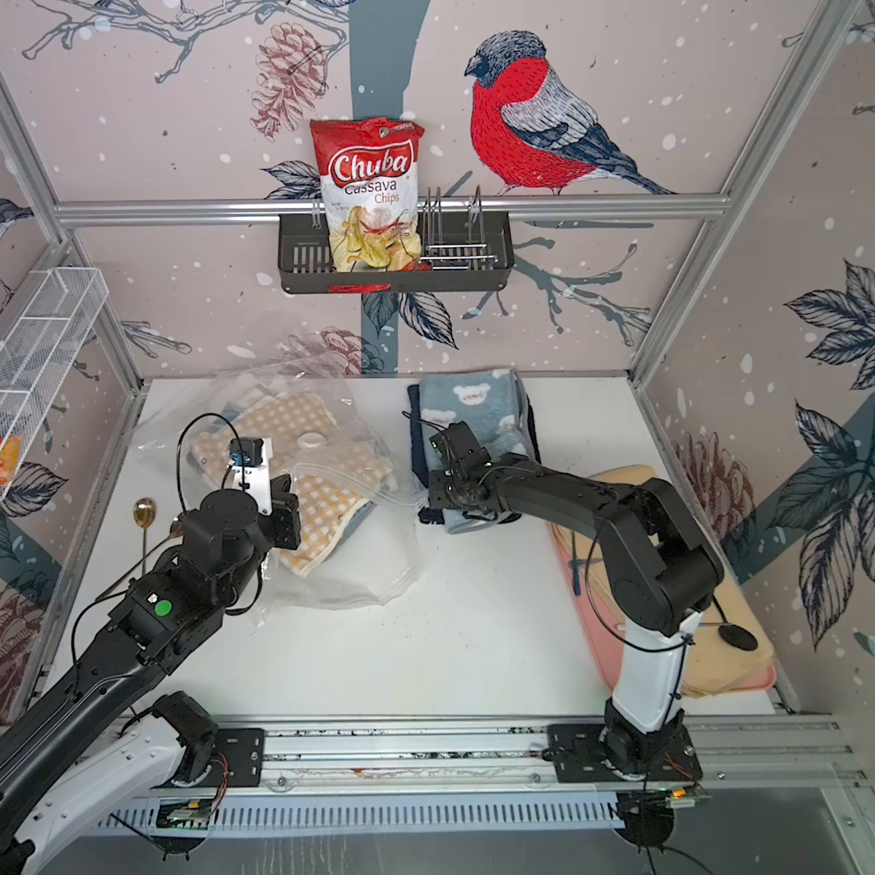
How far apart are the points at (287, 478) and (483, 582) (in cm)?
42.4
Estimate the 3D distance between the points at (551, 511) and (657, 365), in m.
0.785
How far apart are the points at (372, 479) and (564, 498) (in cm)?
40.0
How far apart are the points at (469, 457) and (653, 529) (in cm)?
27.5
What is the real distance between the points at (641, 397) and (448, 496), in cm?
67.4
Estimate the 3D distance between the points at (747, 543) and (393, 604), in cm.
64.4
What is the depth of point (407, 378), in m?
1.283
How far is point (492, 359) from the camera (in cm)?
126.1
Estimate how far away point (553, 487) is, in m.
0.626
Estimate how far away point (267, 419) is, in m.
1.054
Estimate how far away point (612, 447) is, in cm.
109.9
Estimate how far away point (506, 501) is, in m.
0.698
